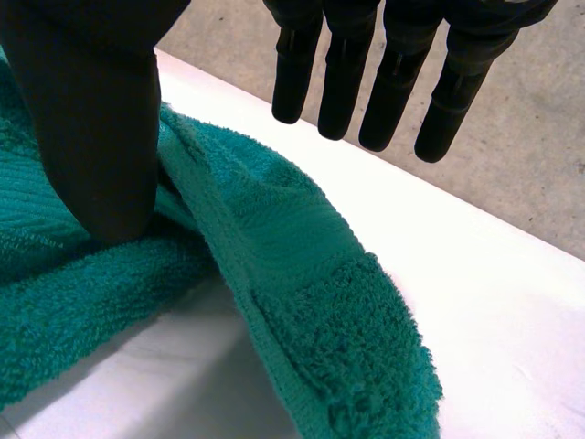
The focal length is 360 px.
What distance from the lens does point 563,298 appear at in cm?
31.9

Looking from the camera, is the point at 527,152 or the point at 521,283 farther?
the point at 527,152

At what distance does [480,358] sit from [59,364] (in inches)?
7.74

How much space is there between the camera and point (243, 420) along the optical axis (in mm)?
120

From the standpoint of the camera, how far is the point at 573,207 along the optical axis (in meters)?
0.468

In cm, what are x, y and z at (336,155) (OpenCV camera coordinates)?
(6.3, -8.0, 47.8)

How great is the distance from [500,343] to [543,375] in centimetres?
2.5

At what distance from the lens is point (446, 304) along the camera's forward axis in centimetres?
23.4

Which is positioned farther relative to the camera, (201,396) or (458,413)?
(458,413)

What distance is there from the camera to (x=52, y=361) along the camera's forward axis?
0.368 ft

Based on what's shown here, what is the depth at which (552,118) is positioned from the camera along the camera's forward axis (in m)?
0.457

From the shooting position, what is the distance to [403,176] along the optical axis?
0.522 metres

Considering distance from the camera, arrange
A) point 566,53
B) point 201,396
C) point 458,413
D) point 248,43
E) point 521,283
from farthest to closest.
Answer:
point 248,43 → point 566,53 → point 521,283 → point 458,413 → point 201,396

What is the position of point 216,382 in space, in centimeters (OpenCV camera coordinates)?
(-2.6, 5.9, 12.7)

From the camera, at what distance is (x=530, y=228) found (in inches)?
19.58

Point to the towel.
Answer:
[301,275]

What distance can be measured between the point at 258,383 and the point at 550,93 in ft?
1.697

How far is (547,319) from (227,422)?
0.263 m
